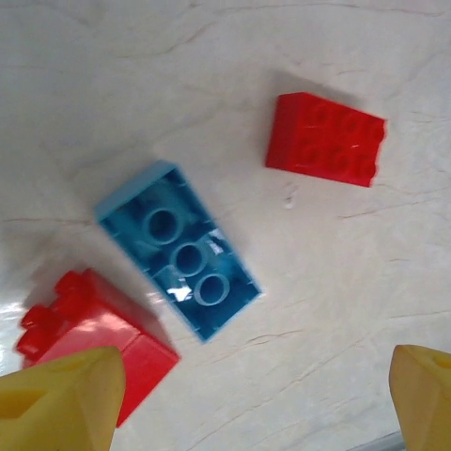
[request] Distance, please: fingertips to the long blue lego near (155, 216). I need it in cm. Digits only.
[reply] 6.2
